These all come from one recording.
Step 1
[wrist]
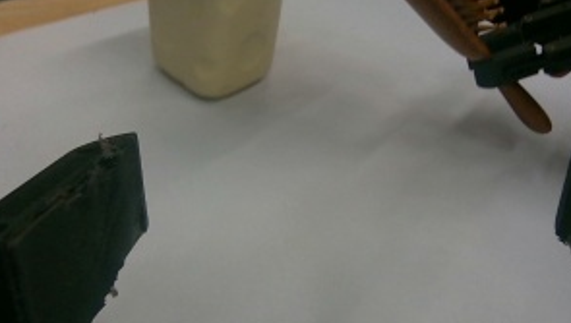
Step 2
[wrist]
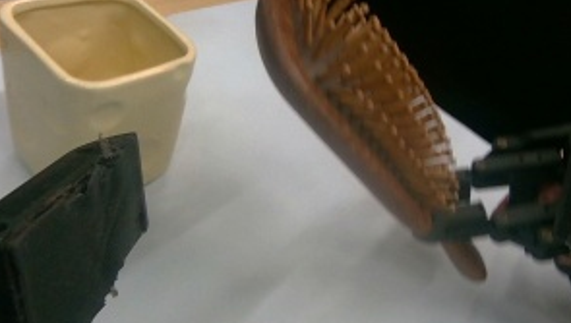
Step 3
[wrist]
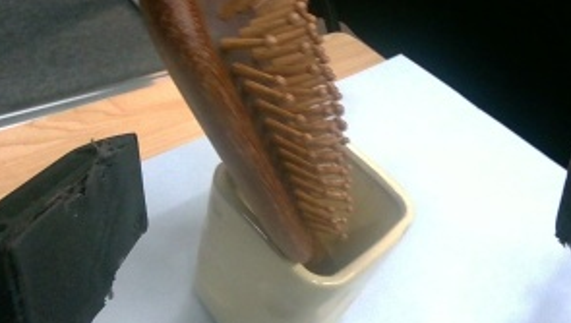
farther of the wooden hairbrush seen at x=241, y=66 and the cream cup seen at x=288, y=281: cream cup
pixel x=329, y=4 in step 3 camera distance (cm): 142.0
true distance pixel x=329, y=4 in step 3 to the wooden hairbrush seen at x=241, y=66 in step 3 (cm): 142.5
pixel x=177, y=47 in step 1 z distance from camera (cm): 31.9
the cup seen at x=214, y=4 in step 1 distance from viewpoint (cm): 27.6
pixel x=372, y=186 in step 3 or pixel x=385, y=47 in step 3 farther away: pixel x=385, y=47 in step 3
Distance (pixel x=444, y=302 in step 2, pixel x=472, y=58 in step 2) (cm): 98.2
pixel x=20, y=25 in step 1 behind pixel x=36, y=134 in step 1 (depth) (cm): 11.8
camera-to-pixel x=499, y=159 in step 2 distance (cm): 24.7
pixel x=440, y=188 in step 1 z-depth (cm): 31.1
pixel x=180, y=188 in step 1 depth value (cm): 27.7
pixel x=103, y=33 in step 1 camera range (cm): 38.5
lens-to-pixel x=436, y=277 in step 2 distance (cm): 34.0
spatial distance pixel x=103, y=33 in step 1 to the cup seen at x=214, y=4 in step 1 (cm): 16.1
